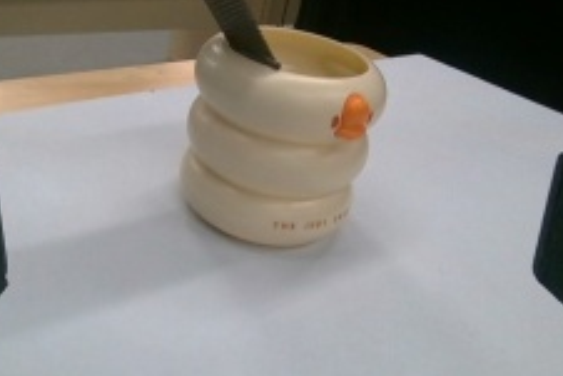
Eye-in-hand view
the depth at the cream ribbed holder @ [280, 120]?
The cream ribbed holder @ [280, 120] sits about 258mm away.
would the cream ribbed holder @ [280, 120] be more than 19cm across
no
